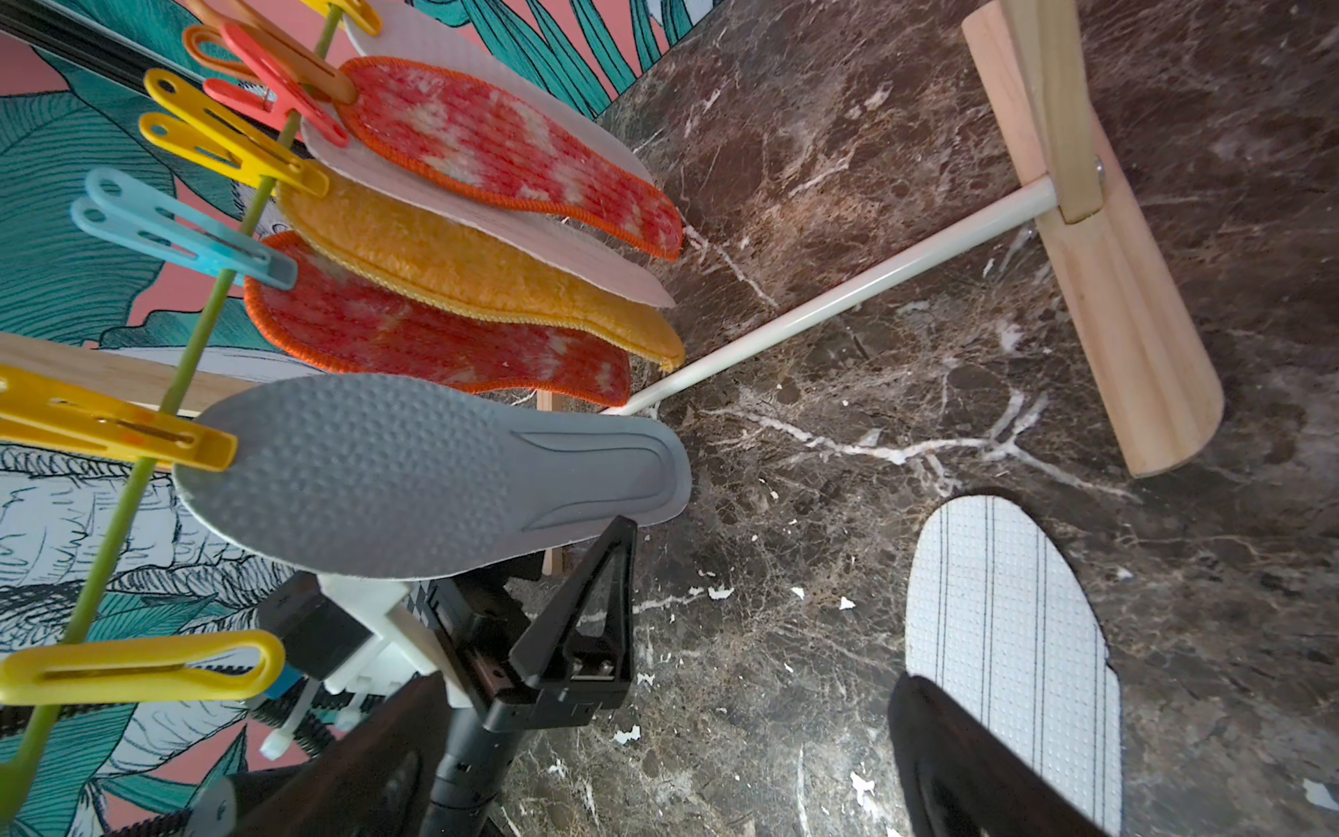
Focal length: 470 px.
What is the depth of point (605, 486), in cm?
26.8
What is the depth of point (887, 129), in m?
0.279
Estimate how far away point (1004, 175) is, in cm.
23.0
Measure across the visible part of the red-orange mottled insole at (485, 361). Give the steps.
True size ≈ 21.1 cm
Edges: (247, 280), (614, 405)
Size in the image = √((614 − 247)² + (405 − 280)²) = 388 px
